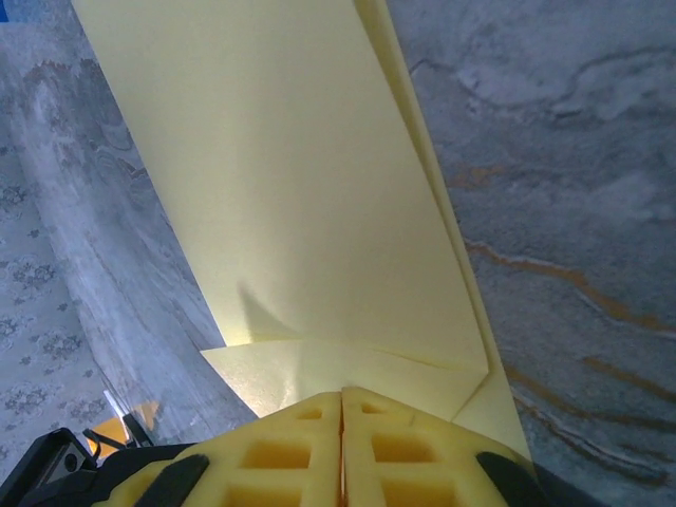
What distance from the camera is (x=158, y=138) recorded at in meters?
0.131

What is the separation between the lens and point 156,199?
6.10 inches

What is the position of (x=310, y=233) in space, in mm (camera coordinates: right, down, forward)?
(-6, -4, 84)

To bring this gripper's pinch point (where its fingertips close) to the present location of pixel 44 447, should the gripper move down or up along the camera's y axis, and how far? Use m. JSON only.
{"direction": "down", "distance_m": 0.032}

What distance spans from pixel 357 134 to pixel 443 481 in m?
0.053

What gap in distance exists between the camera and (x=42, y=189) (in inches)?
16.76

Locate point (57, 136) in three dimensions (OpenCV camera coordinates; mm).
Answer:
(-187, -78, 271)

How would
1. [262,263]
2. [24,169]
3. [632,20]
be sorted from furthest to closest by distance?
[24,169] > [262,263] > [632,20]

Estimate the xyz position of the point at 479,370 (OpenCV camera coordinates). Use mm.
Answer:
(22, 18, 63)

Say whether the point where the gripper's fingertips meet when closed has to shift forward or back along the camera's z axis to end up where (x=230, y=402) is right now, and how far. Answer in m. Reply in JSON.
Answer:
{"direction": "forward", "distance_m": 0.075}

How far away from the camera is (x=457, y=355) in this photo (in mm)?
66

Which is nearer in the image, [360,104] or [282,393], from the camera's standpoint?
[360,104]

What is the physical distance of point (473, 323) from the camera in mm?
61

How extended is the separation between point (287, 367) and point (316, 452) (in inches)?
1.92

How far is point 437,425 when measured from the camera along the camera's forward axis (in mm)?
73

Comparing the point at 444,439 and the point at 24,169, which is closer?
the point at 444,439

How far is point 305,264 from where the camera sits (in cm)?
8.9

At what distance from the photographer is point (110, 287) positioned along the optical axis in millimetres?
301

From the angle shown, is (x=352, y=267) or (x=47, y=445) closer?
(x=352, y=267)

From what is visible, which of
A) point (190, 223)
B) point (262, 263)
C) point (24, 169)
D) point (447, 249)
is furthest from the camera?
point (24, 169)

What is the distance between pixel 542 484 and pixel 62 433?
16.0 cm

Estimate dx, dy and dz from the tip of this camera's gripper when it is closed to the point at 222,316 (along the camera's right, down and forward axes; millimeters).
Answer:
(-41, -14, 47)

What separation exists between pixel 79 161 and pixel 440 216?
0.831 ft

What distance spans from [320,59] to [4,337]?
702 millimetres

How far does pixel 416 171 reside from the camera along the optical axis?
60 millimetres

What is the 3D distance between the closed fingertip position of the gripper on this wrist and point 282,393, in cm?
3.3

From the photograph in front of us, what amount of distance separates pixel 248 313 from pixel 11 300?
625 millimetres
